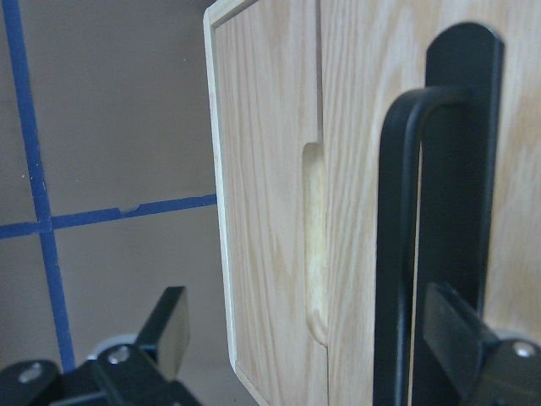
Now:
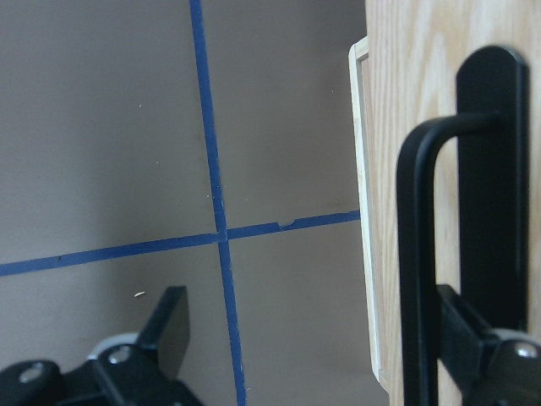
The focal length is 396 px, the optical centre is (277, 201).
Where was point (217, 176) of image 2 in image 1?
[36, 152]
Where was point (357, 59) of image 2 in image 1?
[212, 25]
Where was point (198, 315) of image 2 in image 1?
[14, 322]
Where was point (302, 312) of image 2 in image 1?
[150, 308]
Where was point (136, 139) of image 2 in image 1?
out of view
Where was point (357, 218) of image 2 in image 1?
[213, 203]
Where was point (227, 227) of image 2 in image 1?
[52, 214]
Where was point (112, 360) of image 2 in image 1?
on the gripper
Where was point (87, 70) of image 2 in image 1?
out of view
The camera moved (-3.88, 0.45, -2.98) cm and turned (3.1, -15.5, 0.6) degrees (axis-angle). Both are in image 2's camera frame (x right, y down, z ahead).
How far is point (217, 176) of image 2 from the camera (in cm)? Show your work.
Same point in image 1: (36, 152)
Lens distortion: small
With the camera's turn undone = (36, 152) rotated by (-3.1, 15.5, -0.6) degrees = (165, 180)
Parallax in x = 165 - 217 = -52 px
Pixels from centre = 165 - 277 = -112 px
Depth = (focal length * move right - pixels from centre * move ahead) / parallax = (396 * (-3.88) - (-112) * (-2.98)) / (-52) = (-1536.48 - 333.76) / (-52) = -1870.24 / (-52) = 36.0 cm
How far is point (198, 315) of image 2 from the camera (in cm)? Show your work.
Same point in image 1: (14, 322)
Lens distortion: small
With the camera's turn undone = (14, 322) rotated by (-3.1, 15.5, -0.6) degrees = (146, 331)
Parallax in x = 146 - 198 = -52 px
Pixels from centre = 146 - 277 = -131 px
Depth = (focal length * move right - pixels from centre * move ahead) / parallax = (396 * (-3.88) - (-131) * (-2.98)) / (-52) = (-1536.48 - 390.38) / (-52) = -1926.86 / (-52) = 37.1 cm
